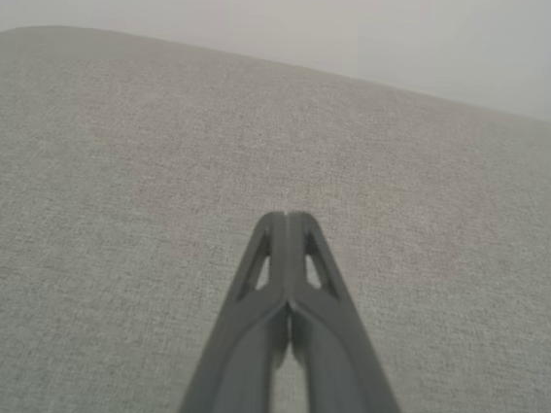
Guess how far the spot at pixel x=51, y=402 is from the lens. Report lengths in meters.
About 0.199 meters.

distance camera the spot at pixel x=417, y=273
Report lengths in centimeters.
About 26.9 centimeters.

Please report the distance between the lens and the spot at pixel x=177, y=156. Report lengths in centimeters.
About 32.0 centimeters.

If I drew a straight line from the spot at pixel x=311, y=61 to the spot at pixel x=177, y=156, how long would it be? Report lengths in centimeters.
About 41.3 centimeters.

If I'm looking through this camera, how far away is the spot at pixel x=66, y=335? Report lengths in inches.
About 8.6 inches.

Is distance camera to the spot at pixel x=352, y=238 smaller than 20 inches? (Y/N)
Y.

